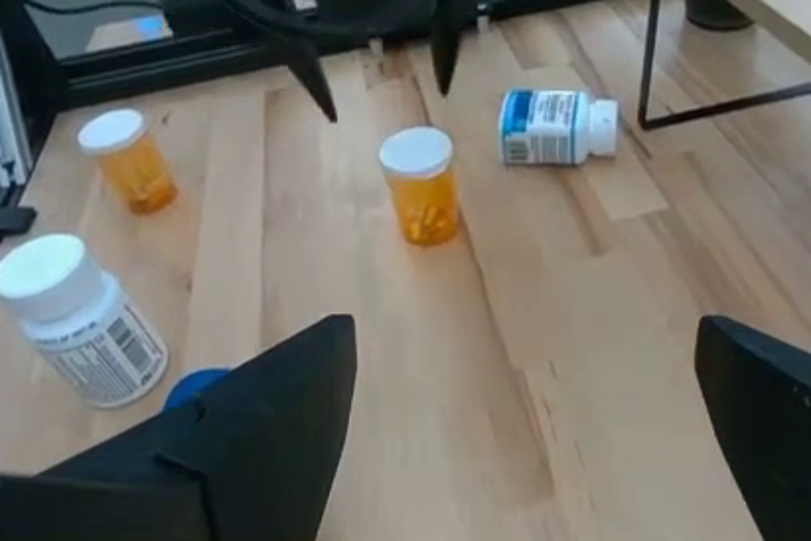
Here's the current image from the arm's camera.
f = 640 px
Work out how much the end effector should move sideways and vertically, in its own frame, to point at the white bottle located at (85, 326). Left by 203 mm, then down by 99 mm
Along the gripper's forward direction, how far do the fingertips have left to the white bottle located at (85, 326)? About 182 mm
